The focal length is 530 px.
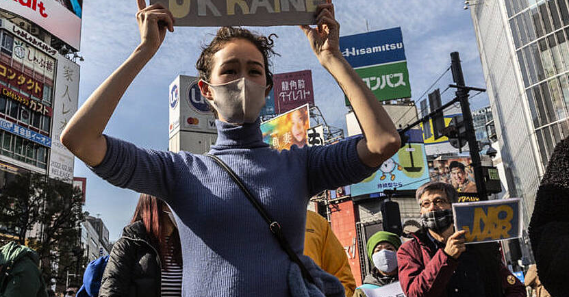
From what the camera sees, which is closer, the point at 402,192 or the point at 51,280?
the point at 51,280

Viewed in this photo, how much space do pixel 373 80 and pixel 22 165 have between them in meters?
28.4

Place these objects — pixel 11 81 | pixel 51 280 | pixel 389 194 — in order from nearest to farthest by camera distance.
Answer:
pixel 389 194 < pixel 51 280 < pixel 11 81

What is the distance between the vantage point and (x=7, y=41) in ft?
128

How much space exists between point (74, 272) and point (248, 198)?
176 ft

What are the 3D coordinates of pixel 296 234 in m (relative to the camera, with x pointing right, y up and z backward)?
(0.04, -0.26, -1.66)

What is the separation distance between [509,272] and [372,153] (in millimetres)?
2623

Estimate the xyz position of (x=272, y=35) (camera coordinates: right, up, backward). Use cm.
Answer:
(-5, 47, -217)

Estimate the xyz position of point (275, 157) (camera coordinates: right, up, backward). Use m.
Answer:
(-0.03, -0.03, -1.79)

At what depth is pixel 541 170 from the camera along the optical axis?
140ft

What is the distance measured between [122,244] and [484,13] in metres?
58.9

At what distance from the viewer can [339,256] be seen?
3813mm

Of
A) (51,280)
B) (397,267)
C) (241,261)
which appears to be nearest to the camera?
(241,261)

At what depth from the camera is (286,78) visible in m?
55.8

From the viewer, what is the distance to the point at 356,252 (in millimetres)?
34786

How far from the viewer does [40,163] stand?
40.8 metres

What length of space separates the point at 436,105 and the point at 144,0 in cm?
1891

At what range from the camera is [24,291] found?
408 centimetres

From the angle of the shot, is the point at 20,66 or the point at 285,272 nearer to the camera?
the point at 285,272

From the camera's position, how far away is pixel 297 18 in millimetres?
2162

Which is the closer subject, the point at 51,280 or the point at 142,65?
the point at 142,65

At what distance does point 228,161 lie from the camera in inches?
68.8

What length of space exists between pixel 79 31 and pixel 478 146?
40.3 meters
